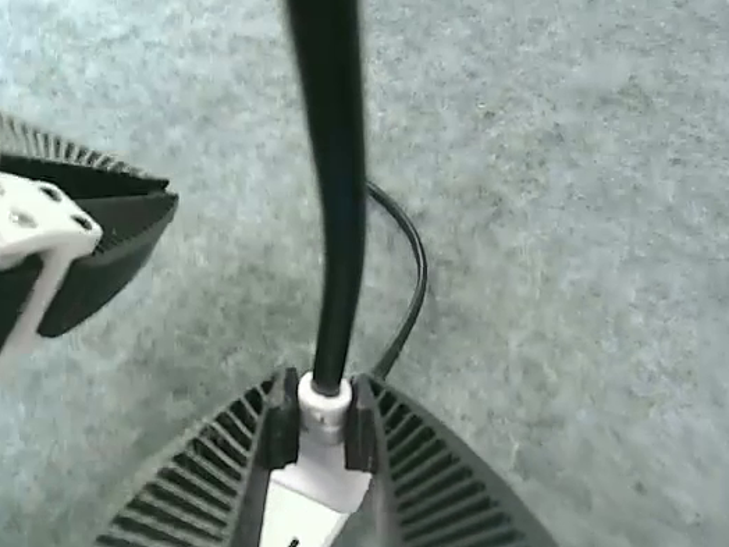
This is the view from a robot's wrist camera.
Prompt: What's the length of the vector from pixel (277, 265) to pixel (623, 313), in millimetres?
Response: Close to 138 millimetres.

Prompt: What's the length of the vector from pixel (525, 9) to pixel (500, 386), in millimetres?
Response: Close to 239 millimetres.

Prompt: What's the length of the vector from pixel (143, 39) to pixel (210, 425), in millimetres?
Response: Close to 328 millimetres.

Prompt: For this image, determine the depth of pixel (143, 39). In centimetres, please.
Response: Looks like 37.3 centimetres.

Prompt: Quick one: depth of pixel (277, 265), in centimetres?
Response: Maybe 26.6 centimetres.

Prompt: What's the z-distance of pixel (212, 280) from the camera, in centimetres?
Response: The depth is 26.2 centimetres.

